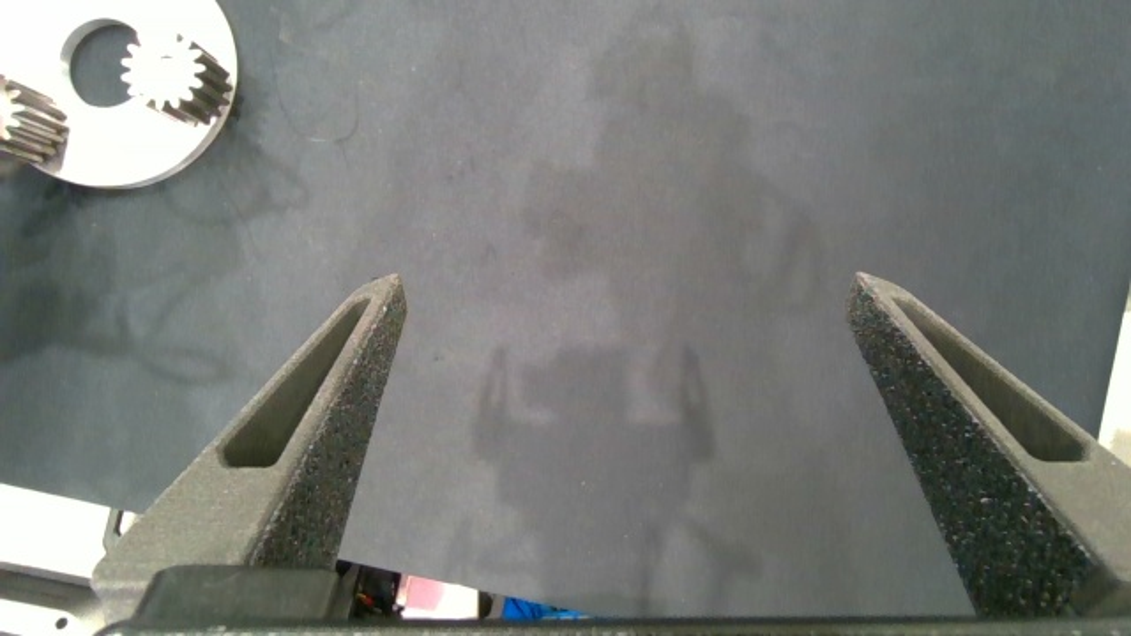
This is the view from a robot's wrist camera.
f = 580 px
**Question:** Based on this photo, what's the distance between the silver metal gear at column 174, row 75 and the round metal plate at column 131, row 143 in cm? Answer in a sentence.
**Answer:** The distance is about 5.8 centimetres.

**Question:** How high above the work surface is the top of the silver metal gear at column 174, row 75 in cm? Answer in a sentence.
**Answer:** It reaches 3.7 centimetres.

